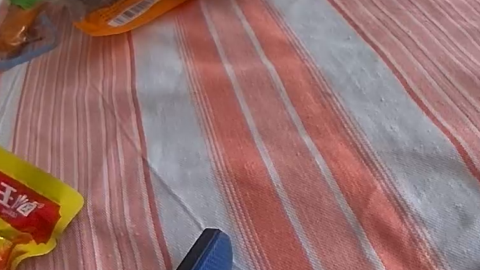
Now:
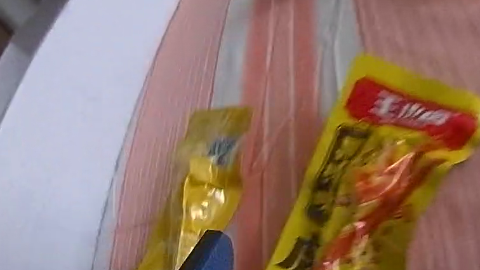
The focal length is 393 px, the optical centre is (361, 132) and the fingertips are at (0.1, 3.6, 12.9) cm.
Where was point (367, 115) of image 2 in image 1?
out of view
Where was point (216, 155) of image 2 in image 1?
out of view
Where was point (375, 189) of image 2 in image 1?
out of view
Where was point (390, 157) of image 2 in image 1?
out of view
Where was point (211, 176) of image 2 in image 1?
out of view
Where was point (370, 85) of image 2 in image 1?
out of view
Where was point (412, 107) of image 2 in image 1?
[22, 198]
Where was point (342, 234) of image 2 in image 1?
out of view
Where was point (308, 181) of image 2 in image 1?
out of view
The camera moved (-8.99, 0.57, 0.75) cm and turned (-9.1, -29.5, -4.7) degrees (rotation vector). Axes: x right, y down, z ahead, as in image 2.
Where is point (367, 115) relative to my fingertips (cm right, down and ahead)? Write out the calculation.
In image 1: out of view, so can't triangulate
Estimated depth ≈ 16.8 cm
Right of the camera = (x − centre x) × depth ÷ focal length = (367 − 361) × 16.8 ÷ 393 = 0.3 cm
Down from the camera = (y − centre y) × depth ÷ focal length = (115 − 132) × 16.8 ÷ 393 = -0.7 cm
Offset = (right, down, depth) − fingertips = (0.3, -0.7, 16.8) − (0.1, 3.6, 12.9) = (0.2, -4.3, 3.9) cm
Between the fingers? no
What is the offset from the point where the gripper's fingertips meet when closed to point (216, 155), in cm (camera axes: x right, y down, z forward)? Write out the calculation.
In image 1: out of view, so can't triangulate
Estimated depth ≈ 18.8 cm
Right of the camera ≈ -7.3 cm
Down from the camera ≈ 1.2 cm
Offset = (right, down, depth) − fingertips = (-7.3, 1.2, 18.8) − (0.1, 3.6, 12.9) = (-7.4, -2.4, 5.9) cm
Between the fingers? no
